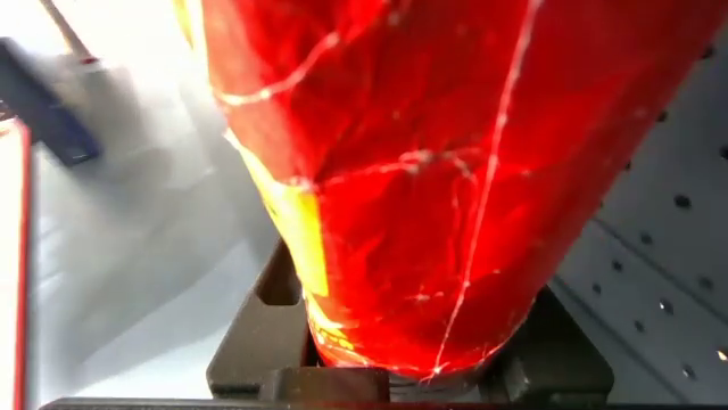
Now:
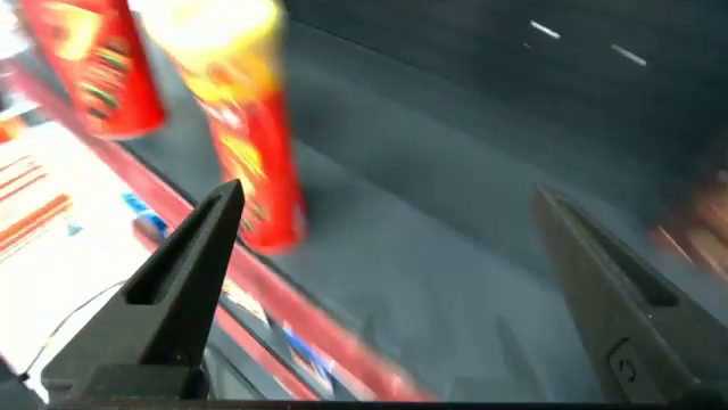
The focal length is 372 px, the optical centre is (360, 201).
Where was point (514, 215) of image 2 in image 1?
out of view
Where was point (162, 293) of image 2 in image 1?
on the gripper
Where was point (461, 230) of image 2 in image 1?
out of view
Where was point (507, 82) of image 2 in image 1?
out of view
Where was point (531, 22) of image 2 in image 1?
out of view
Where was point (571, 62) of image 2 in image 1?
out of view
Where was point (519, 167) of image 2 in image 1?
out of view
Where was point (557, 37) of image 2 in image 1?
out of view
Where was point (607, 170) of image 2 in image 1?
out of view
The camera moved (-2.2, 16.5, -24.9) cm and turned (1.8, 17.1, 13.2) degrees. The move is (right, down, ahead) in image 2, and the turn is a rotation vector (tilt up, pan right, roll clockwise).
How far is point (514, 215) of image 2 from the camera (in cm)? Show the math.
In image 1: out of view, so can't triangulate
Estimated depth ≈ 41.7 cm
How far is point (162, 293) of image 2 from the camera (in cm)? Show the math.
In image 1: it moves with the camera, so can't triangulate
Estimated depth ≈ 8.4 cm
